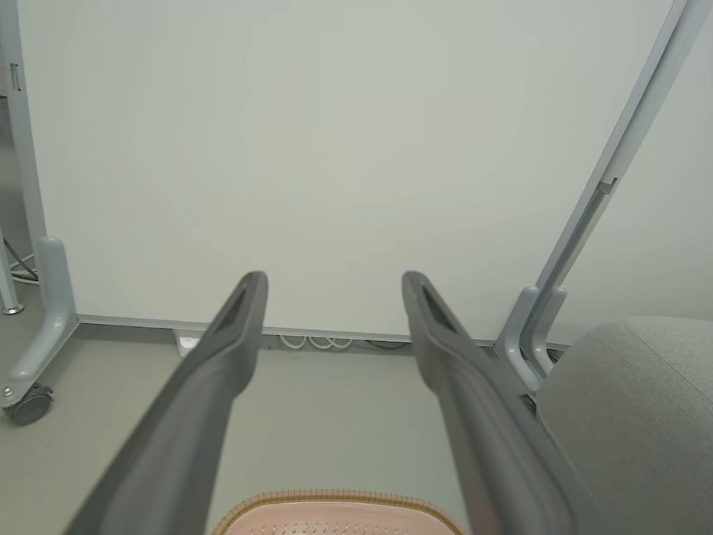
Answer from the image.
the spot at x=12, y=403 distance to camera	51.9 cm
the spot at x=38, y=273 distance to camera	61.2 cm
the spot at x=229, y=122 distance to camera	55.4 cm
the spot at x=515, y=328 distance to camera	88.6 cm
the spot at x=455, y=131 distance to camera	62.3 cm
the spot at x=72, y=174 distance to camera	55.1 cm
